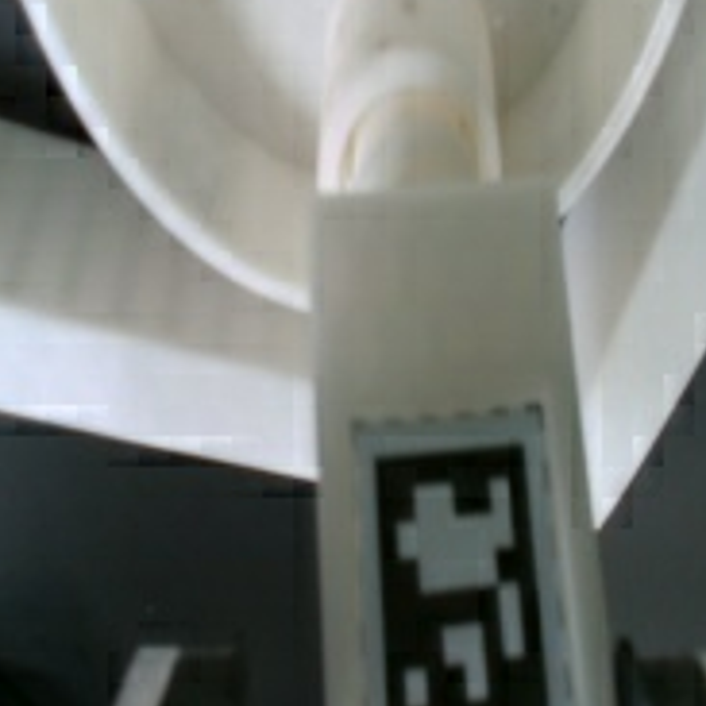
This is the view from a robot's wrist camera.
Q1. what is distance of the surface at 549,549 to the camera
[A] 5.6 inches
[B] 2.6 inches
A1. B

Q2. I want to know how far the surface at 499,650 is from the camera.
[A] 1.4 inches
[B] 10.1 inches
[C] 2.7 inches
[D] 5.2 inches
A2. C

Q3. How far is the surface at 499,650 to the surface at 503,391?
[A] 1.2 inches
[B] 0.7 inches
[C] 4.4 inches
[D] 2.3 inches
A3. B

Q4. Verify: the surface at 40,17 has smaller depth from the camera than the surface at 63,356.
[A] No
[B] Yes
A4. B

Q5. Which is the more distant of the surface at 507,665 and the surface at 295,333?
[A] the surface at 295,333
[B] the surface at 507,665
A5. A

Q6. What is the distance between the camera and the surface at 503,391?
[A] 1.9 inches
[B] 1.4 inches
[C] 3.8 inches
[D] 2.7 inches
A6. D

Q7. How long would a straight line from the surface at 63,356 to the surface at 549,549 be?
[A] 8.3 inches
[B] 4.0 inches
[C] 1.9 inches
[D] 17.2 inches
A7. B

